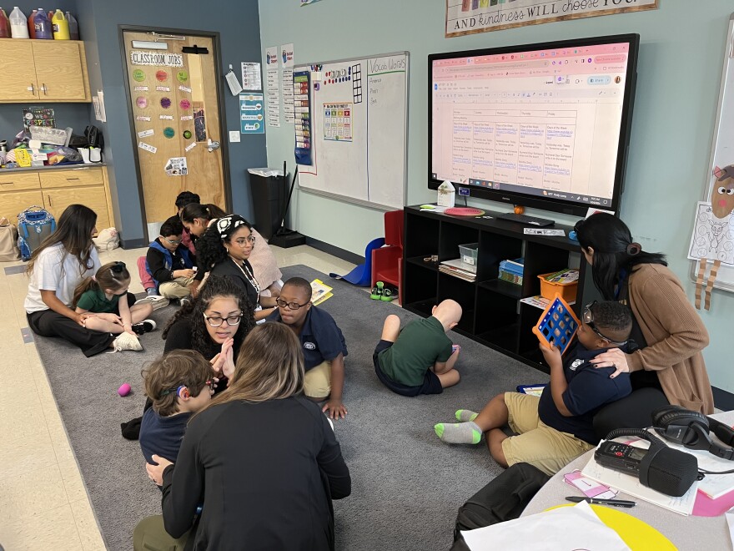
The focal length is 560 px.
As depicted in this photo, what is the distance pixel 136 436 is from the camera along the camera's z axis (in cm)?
255

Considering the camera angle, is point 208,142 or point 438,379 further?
point 208,142

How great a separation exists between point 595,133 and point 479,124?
2.75 feet

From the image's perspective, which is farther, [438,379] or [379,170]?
[379,170]

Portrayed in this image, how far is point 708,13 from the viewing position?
2545 millimetres

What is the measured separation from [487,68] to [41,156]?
15.4ft

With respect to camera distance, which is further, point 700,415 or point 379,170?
point 379,170

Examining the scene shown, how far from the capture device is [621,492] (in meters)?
1.24

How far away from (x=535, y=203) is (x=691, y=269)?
95 centimetres

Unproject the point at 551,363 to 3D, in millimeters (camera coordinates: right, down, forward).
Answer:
(653, 311, 1996)

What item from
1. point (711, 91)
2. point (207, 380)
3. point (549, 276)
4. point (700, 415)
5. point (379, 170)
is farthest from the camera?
point (379, 170)

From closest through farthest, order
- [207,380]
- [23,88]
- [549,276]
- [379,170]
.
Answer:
[207,380] < [549,276] < [379,170] < [23,88]

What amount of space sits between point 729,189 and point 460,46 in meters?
1.98

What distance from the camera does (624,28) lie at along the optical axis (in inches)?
113

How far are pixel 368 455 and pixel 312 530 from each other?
1.09 metres

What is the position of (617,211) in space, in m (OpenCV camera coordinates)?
(1.34, -0.34, 3.02)

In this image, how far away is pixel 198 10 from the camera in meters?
5.78

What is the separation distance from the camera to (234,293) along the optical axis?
91.3 inches

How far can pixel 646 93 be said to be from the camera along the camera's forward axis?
2844 mm

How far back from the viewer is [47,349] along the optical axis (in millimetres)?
3508

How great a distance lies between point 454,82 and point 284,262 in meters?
2.49

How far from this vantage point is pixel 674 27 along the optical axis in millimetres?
2678

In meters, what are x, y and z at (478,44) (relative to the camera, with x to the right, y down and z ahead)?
(0.72, -1.50, 3.67)
